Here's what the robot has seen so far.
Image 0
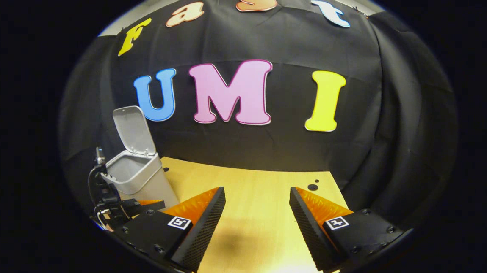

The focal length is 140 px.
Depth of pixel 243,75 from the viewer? 508mm.
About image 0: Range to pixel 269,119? 584mm.
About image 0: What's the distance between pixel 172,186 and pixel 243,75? 693mm.
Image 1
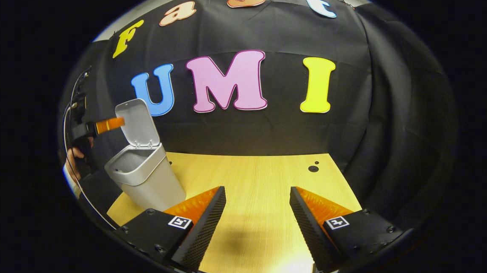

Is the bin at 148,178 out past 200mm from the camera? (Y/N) Y.
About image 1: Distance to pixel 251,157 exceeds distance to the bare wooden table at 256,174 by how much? 144mm.
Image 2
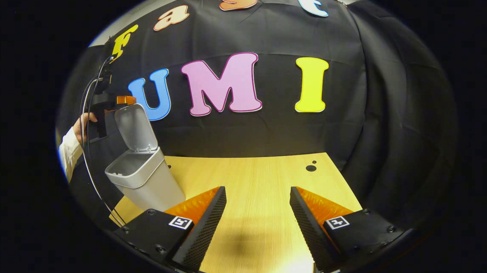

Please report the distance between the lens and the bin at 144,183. 299mm.
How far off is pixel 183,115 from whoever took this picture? 669mm.
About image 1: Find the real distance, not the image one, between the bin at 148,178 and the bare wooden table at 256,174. 484mm.
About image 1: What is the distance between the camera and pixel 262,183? 575mm.
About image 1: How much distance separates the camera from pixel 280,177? 600mm.
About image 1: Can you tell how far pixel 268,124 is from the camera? 659mm.
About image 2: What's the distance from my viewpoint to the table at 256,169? 682mm.
